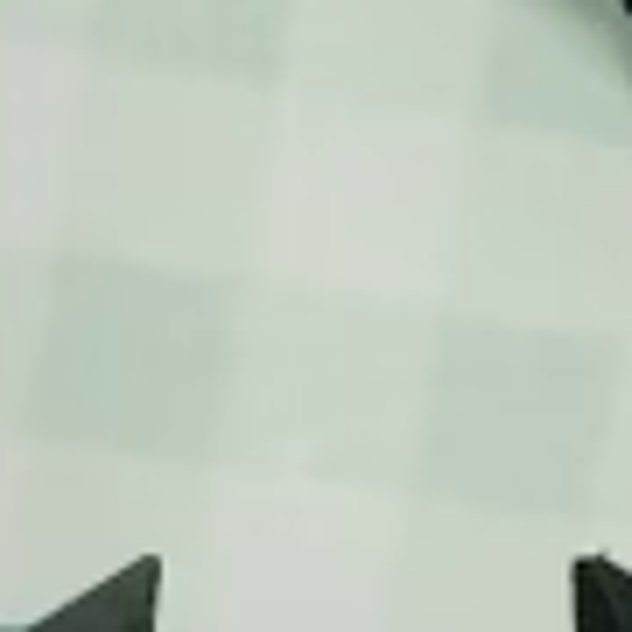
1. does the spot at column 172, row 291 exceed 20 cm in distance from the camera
yep
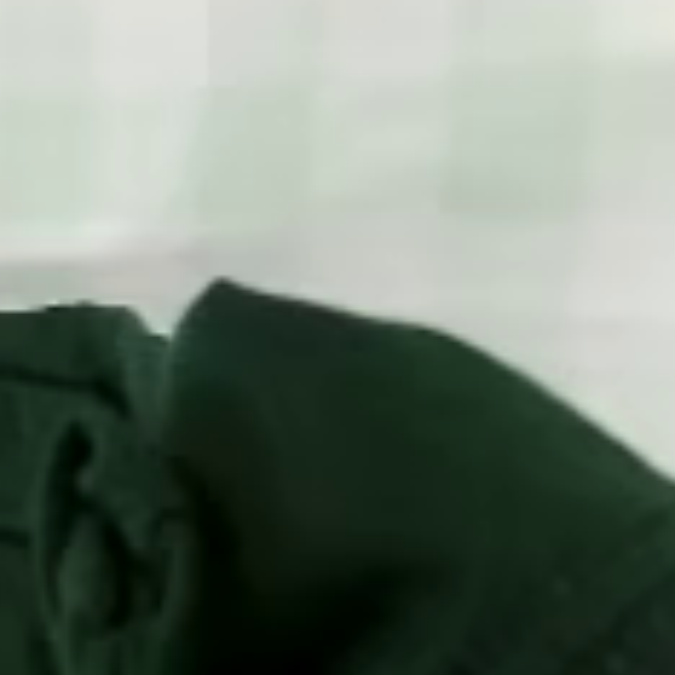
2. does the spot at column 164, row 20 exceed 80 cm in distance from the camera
nope
